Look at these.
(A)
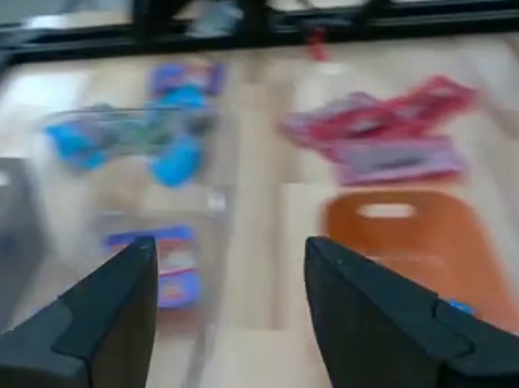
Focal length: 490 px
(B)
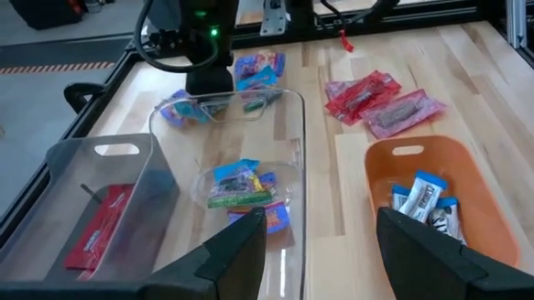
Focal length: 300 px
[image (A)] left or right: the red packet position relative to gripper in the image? right
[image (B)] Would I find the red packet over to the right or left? left
